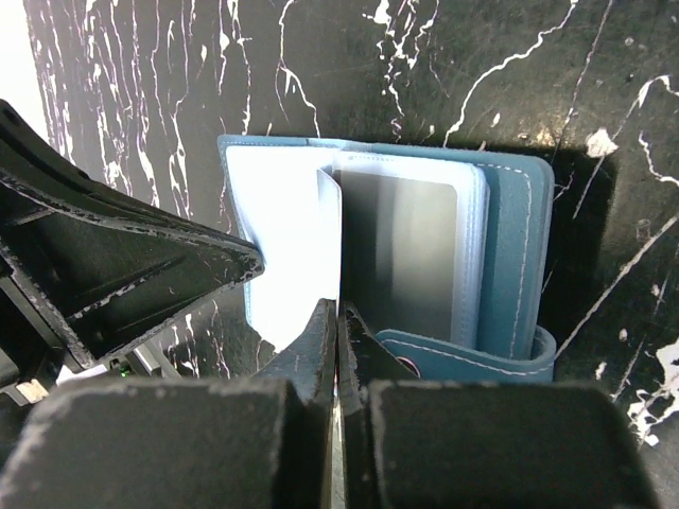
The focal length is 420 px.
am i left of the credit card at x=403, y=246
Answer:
yes
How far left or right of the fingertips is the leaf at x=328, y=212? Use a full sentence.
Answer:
The side-to-side move that centers the gripper on the leaf at x=328, y=212 is 0.4 centimetres left.
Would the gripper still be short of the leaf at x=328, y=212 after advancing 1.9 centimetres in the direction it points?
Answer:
yes
